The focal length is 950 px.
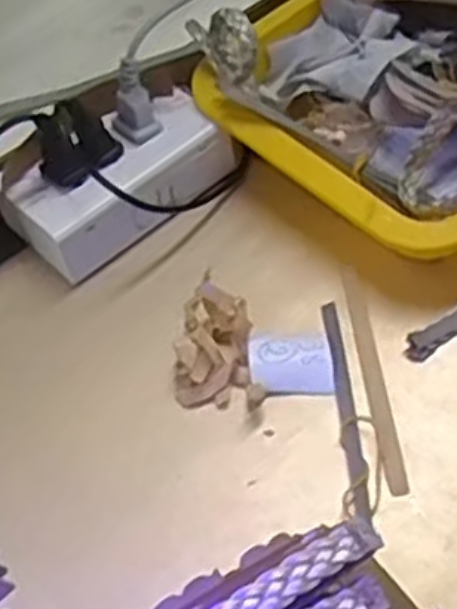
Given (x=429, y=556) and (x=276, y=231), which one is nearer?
(x=429, y=556)

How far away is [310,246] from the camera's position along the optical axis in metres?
0.52

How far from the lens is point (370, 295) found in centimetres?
49.6

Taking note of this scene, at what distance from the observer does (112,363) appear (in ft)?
1.61

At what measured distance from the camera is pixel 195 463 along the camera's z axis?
1.484 feet

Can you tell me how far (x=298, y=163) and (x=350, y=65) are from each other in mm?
86

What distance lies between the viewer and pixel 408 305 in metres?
0.49

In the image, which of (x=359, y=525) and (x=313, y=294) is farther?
(x=313, y=294)

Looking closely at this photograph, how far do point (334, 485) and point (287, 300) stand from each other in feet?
0.36

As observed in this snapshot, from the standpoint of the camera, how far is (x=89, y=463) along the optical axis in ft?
1.50

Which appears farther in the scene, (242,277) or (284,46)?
(284,46)

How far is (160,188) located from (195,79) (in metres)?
0.07

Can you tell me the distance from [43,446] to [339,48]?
0.29 metres

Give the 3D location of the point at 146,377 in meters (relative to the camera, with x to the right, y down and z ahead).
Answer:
(-0.042, 0.037, 0.485)

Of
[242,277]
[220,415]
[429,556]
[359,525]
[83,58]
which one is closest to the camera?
[359,525]

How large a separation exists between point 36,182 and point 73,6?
152 millimetres

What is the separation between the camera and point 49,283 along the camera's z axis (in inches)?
20.48

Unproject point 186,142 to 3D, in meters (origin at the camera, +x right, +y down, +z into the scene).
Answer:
(-0.023, -0.090, 0.530)

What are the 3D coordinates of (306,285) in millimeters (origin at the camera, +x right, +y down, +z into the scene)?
(42, -10, 505)

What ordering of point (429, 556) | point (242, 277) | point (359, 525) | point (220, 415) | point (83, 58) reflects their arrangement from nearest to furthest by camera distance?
1. point (359, 525)
2. point (429, 556)
3. point (220, 415)
4. point (242, 277)
5. point (83, 58)

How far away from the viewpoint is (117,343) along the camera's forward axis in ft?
1.63

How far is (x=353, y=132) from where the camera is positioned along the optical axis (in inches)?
21.46

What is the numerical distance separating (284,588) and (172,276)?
9.84 inches
